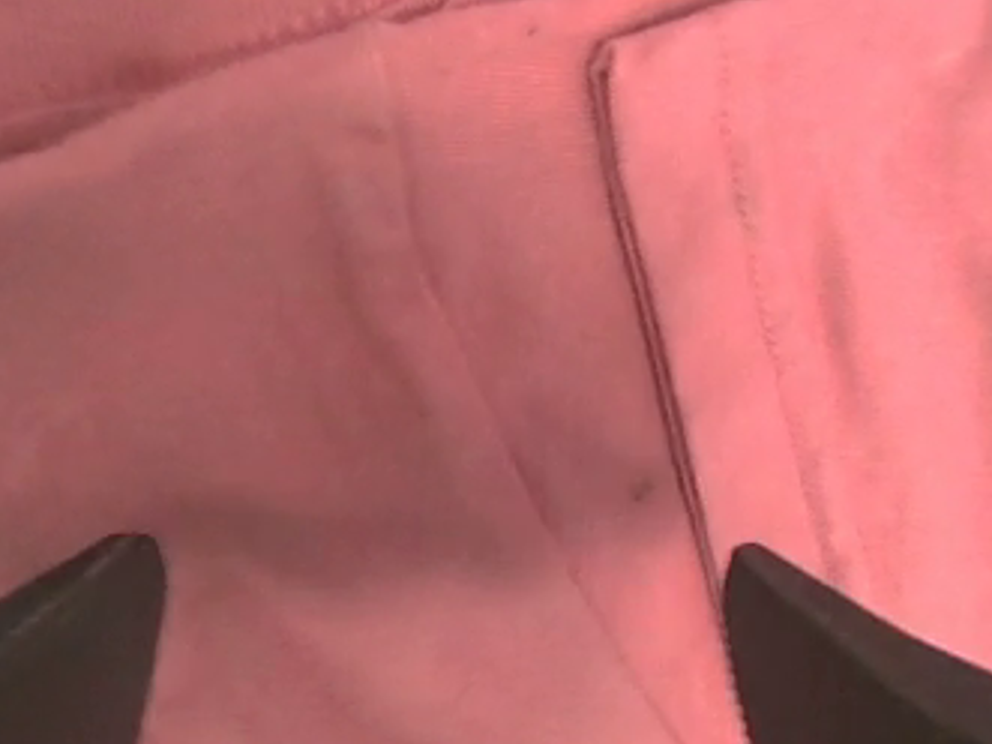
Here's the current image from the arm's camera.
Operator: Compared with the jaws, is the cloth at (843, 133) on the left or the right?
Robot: right
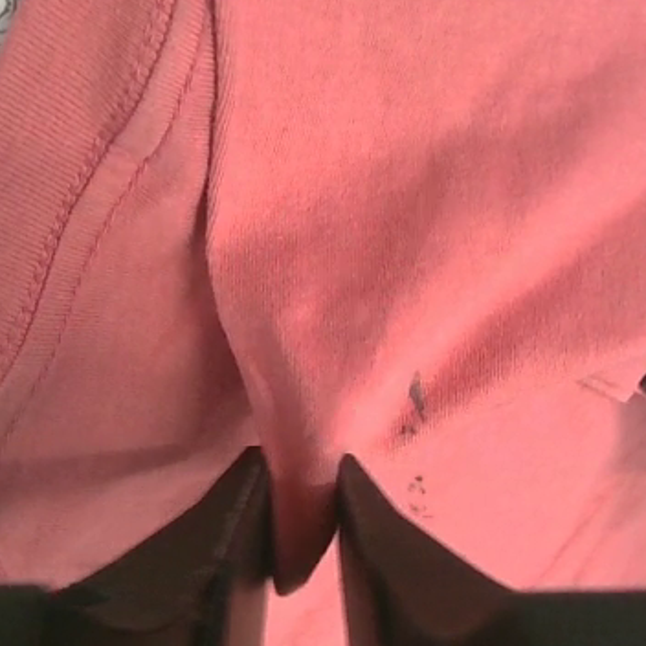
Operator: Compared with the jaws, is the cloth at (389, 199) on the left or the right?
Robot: right
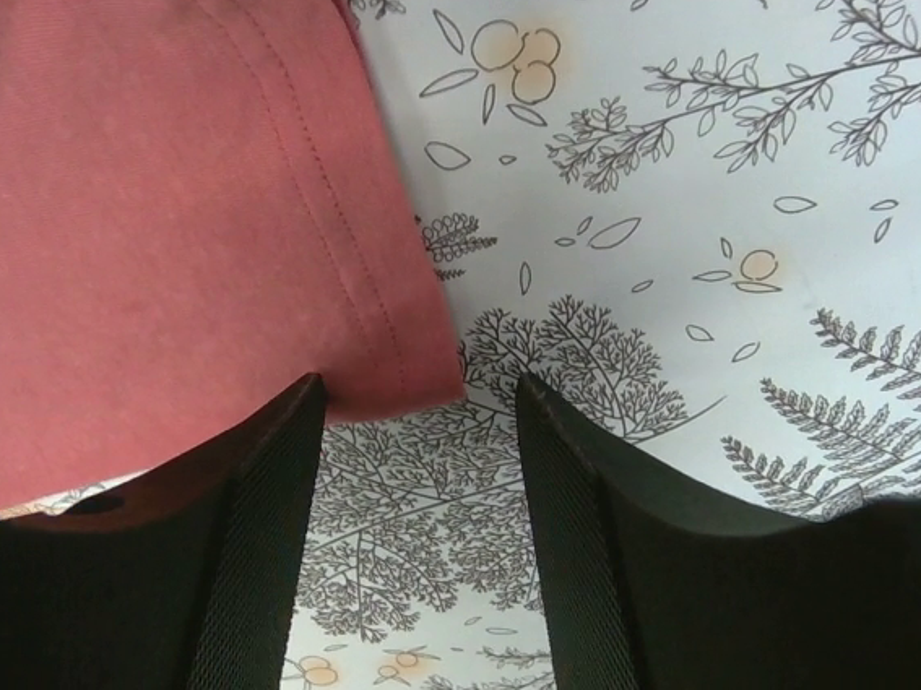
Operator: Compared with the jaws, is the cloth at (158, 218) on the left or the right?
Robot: left
